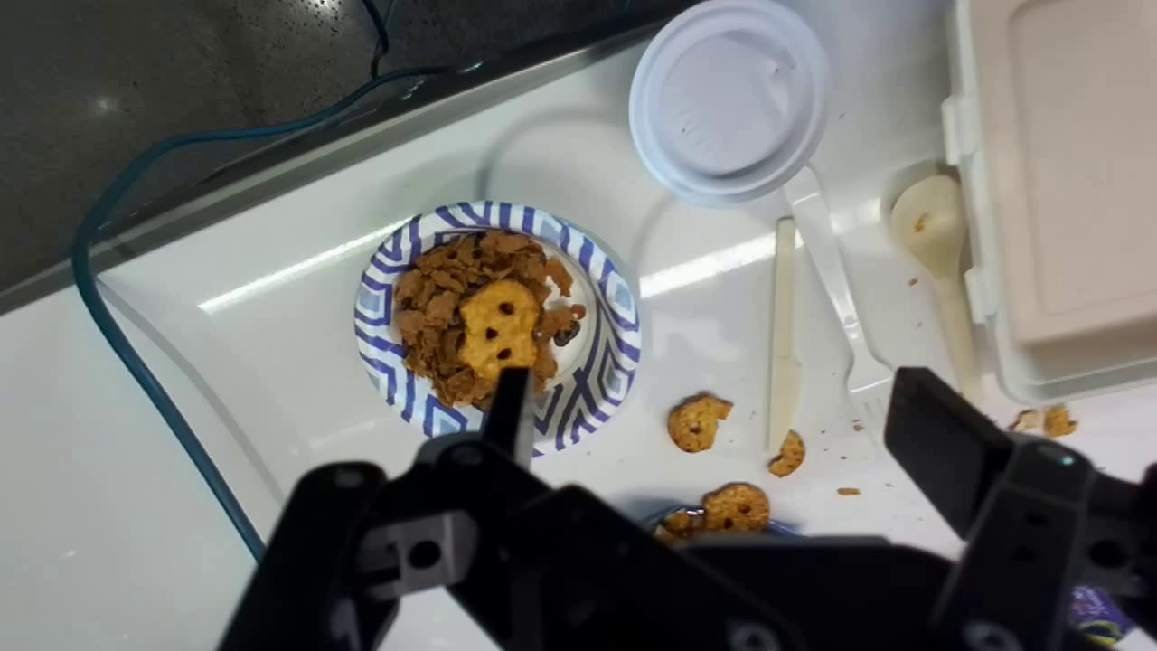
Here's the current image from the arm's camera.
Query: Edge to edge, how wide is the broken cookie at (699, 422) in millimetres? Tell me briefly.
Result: The broken cookie at (699, 422) measures 31 mm across.
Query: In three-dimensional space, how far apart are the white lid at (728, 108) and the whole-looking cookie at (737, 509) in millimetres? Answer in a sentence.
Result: The distance separating the white lid at (728, 108) and the whole-looking cookie at (737, 509) is roughly 246 mm.
